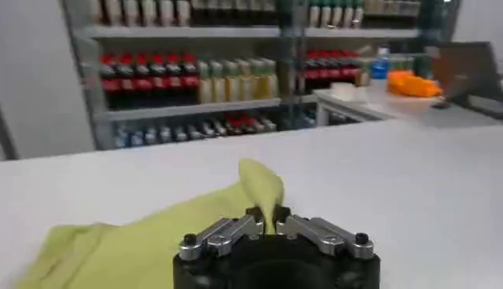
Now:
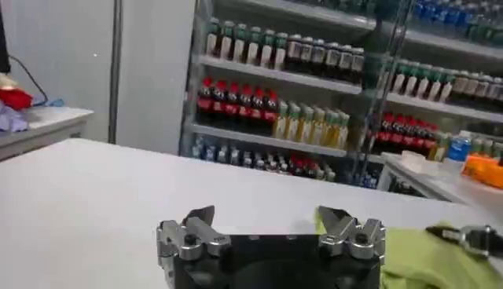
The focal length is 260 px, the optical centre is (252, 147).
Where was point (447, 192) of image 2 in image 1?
[378, 111]
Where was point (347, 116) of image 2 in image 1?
[273, 62]
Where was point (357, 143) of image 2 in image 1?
[289, 87]
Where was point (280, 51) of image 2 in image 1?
[181, 4]
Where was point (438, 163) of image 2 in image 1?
[364, 87]
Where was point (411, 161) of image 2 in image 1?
[341, 91]
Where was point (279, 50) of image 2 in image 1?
[180, 3]
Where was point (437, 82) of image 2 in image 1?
[348, 7]
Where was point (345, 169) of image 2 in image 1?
[283, 116]
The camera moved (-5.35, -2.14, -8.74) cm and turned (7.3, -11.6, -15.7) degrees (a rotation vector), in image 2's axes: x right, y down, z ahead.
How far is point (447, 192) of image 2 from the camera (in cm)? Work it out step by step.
In image 1: (378, 111)
Lens distortion: small
Corrected for the turn = (378, 111) rotated by (-7.3, 11.6, 15.7) degrees = (452, 189)
Disparity in x = 452 - 447 = 5 px, too small to triangulate
Depth ≈ 89.1 cm
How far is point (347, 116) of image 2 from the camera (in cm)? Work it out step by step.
In image 1: (273, 62)
Lens distortion: small
Corrected for the turn = (273, 62) rotated by (-7.3, 11.6, 15.7) degrees = (344, 110)
Disparity in y = 110 - 116 = -6 px, too small to triangulate
Depth ≈ 143.9 cm
